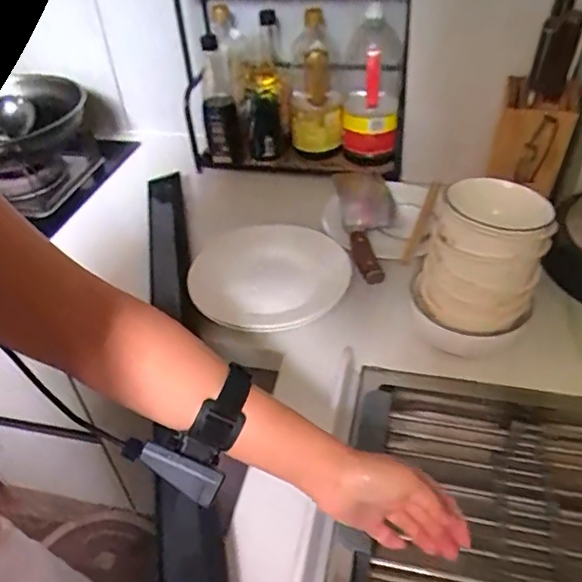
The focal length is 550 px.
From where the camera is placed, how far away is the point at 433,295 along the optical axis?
2.113 ft

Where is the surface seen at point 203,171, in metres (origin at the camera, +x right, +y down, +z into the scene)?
(-0.171, -0.234, 1.071)

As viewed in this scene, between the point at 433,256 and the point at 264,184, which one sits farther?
the point at 264,184

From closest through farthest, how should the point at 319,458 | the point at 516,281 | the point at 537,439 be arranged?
the point at 319,458
the point at 516,281
the point at 537,439

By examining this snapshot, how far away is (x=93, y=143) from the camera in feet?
3.56

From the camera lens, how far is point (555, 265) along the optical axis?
0.57 meters

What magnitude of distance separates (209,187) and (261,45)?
27.3 cm

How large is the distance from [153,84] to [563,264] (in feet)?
2.78

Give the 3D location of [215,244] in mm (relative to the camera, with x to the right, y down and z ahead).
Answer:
(-139, -86, 1013)

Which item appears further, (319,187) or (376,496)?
(319,187)

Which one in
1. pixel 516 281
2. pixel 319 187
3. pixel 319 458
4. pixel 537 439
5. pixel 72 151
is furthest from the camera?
pixel 72 151

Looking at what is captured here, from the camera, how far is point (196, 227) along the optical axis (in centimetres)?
103.4

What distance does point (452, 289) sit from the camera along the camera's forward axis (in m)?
0.62

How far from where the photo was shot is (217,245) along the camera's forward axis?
39.74 inches

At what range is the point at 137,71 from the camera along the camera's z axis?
109.4 cm

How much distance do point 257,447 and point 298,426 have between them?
0.04m

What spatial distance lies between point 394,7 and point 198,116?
40.4 centimetres

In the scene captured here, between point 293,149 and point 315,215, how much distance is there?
24.3cm

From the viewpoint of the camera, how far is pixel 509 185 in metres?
0.62

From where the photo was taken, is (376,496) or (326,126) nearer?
(376,496)

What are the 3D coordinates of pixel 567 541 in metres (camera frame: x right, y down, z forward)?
(0.294, 0.267, 0.585)

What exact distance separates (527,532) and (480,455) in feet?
0.32

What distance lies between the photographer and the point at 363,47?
92.9 centimetres
